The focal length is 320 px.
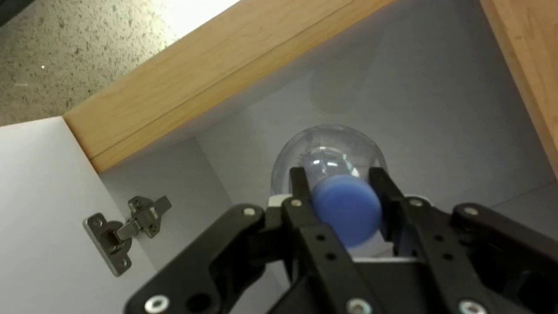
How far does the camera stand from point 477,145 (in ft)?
1.78

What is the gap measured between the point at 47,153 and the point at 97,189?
0.180 feet

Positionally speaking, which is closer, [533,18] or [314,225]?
[314,225]

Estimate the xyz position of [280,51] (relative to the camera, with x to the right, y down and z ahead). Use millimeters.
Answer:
(0, -95, 284)

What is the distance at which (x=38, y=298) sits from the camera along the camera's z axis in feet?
0.77

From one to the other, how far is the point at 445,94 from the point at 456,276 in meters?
0.53

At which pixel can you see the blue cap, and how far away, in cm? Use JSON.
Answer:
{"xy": [347, 211], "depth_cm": 14.1}

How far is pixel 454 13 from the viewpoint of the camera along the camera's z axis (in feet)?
1.66

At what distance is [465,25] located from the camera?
1.662ft

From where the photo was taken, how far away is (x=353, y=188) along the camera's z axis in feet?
0.46

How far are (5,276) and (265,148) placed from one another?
40.7 cm

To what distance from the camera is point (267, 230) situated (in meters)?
0.12

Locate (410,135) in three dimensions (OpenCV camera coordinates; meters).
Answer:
(0.223, -0.038, 0.551)

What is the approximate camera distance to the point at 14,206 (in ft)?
0.81

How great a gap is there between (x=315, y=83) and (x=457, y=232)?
0.46 metres

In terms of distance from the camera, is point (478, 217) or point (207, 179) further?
point (207, 179)

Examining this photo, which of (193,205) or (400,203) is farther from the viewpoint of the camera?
(193,205)

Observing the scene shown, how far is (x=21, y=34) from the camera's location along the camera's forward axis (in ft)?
1.97
